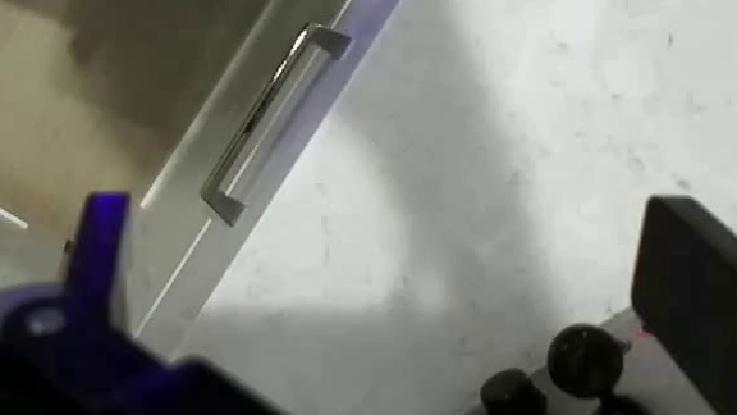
Depth-wise, the spot at pixel 256,334 or the spot at pixel 26,115: which comes first? Tell me briefly. Looks like the spot at pixel 256,334.
From the camera, how far is the spot at pixel 520,168? Tell me briefly. Maybe 20.3 in.
Which of these two is further from the camera: the spot at pixel 33,182, the spot at pixel 257,155? Tell me briefly. The spot at pixel 33,182, I'd say.
How far is the spot at pixel 94,94 from where the picture was taken? Tell me briefly. About 53.4 in from the camera.
the depth at the spot at pixel 278,358? Answer in a sentence. It's 19.5 in away.
